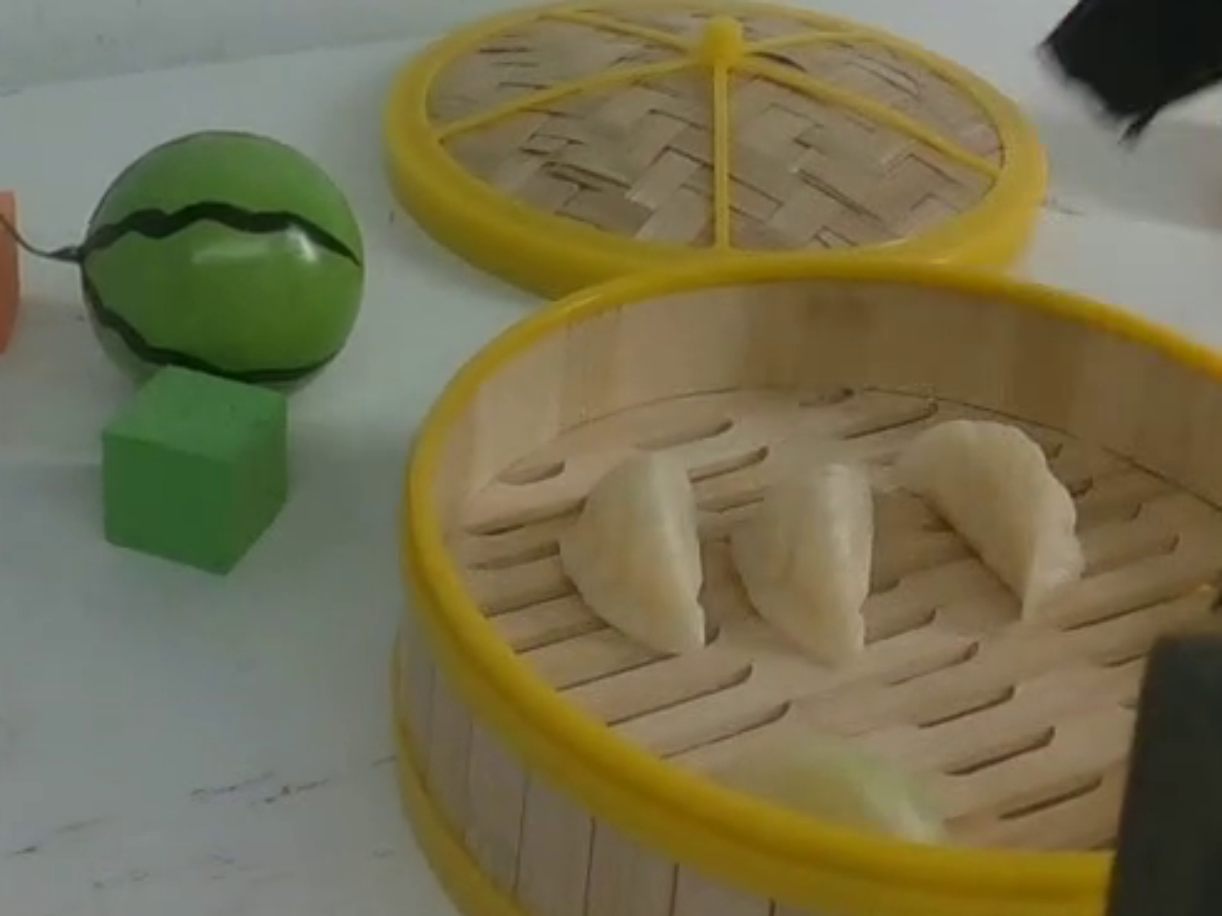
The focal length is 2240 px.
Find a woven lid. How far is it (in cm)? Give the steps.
Position in the image: (638, 133)
Opposite edges: (388, 156), (1021, 117)
Apparent size = sqrt((1021 - 388)^2 + (156 - 117)^2) = 634 px
Actual size: about 20.4 cm
Depth = focal length * actual size / apparent size = 2240 * 20.4 / 634 = 72.1 cm
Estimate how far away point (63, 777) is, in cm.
48.1
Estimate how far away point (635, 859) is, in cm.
40.8
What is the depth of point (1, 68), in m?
0.77
